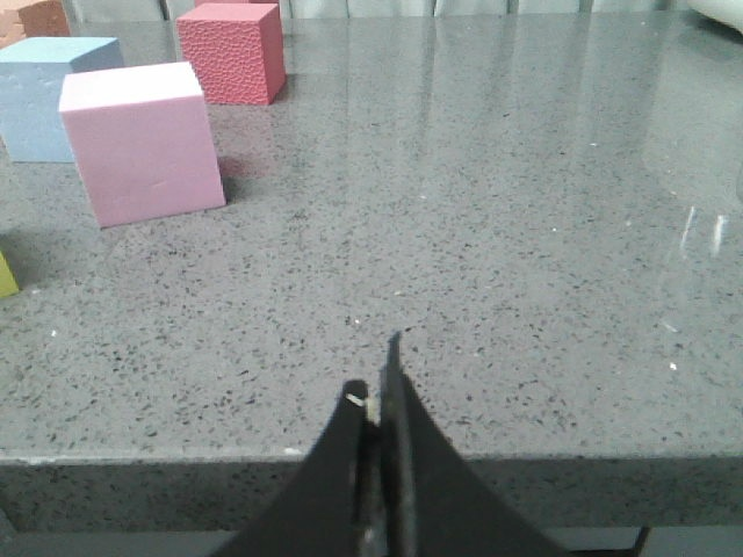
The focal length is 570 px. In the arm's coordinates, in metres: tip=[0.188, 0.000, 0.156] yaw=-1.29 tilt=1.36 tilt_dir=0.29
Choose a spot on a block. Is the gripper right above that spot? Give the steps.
Block: at (135, 121)
Going straight down, the gripper lands: below the picture
Error right in the picture ≈ -0.110 m
Error up in the picture ≈ 0.177 m
Picture right, in the arm's axes = (cos(yaw), sin(yaw)) = (cos(-1.29), sin(-1.29)) = (0.277, -0.961)
Picture up, in the arm's axes = (-sin(yaw), cos(yaw)) = (0.961, 0.277)
Move = error right × picture right + error up × picture up = -0.110 × (0.277, -0.961) + 0.177 × (0.961, 0.277) = (0.140, 0.155) m
Goal = tip + move = (0.188, 0.000) + (0.140, 0.155) = (0.328, 0.155) m
Distance to move = √(0.140² + 0.155²) = 0.209 m
Lined up (within 0.02 m)? 0.209 ≥ 0.02, so no
